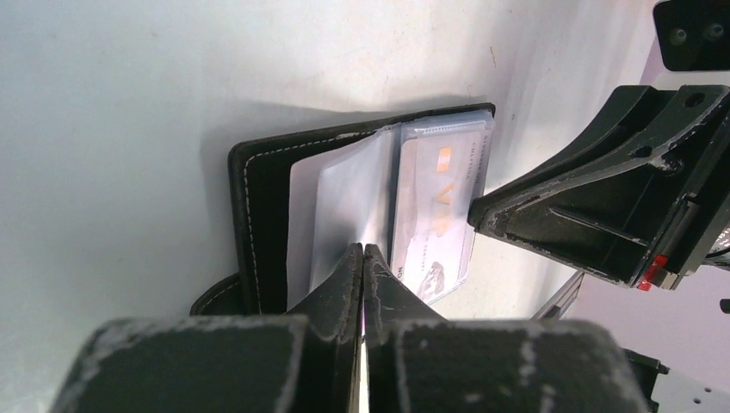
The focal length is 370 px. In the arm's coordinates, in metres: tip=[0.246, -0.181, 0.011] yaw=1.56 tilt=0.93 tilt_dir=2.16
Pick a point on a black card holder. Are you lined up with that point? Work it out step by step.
Black card holder: pixel (262, 158)
Spot straight below the gripper: (347, 245)
Offset right in the image ≈ -0.040 m
Offset up in the image ≈ 0.047 m
Image right, in the arm's axes = (cos(yaw), sin(yaw)) = (cos(1.56), sin(1.56)) = (0.011, 1.000)
Image up, in the arm's axes = (-sin(yaw), cos(yaw)) = (-1.000, 0.011)
Move = offset right × image right + offset up × image up = -0.040 × (0.011, 1.000) + 0.047 × (-1.000, 0.011) = (-0.047, -0.039) m
Target = tip + move = (0.246, -0.181) + (-0.047, -0.039) = (0.199, -0.220) m
Distance to move = √((-0.047)² + (-0.039)²) = 0.061 m
Lined up (within 0.02 m)? 0.061 ≥ 0.02, so no
